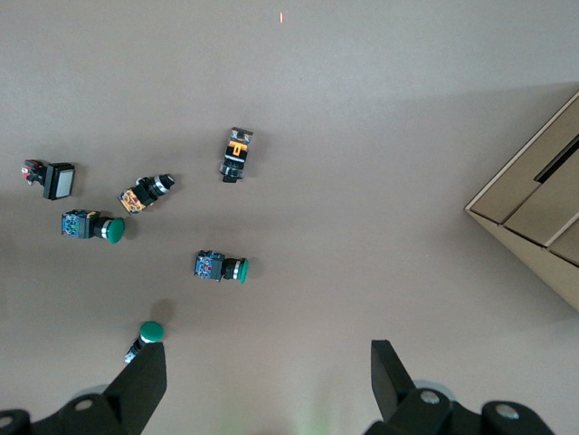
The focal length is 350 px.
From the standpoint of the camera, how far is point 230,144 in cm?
47.4

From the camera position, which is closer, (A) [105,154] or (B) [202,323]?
(A) [105,154]

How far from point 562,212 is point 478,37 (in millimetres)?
259

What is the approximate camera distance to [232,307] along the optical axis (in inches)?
22.97

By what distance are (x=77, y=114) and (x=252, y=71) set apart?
253mm

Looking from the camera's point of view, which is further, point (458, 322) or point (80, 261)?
point (458, 322)

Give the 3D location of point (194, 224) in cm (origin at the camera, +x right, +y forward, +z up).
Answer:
(-15.0, 53.8, -0.8)

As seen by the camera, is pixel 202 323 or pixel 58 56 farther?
pixel 202 323

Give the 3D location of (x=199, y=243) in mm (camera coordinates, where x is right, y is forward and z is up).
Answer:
(-144, 548, -38)

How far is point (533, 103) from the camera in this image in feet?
1.644

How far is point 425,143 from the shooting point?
1.684 ft

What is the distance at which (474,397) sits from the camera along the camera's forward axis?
65.6 centimetres

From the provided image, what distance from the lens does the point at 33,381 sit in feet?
2.019

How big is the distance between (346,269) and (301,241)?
8.9 cm

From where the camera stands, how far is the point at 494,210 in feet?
1.590

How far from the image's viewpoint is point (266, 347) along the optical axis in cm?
60.9

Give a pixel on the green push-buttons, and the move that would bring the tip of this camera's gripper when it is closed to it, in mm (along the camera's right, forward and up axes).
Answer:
(219,266), offset (-99, 367, -13)

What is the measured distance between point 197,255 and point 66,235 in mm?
190
